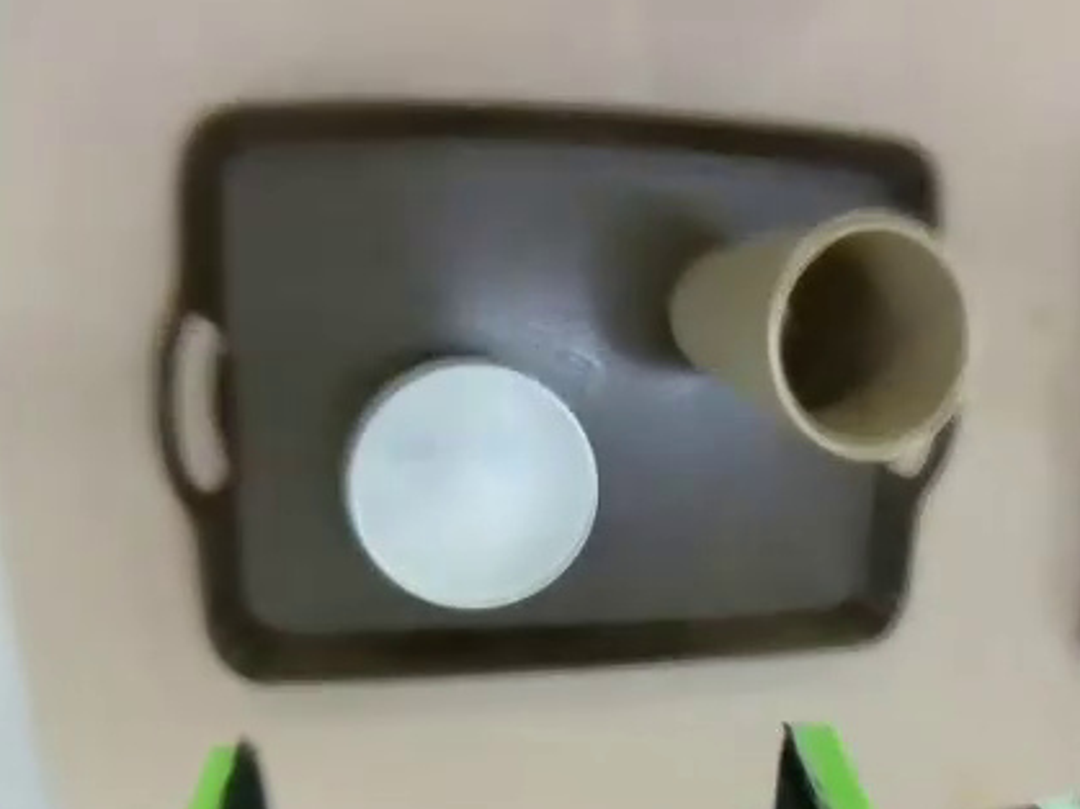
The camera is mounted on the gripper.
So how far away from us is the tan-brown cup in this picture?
43.1 centimeters
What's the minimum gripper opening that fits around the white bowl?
11.6 centimeters
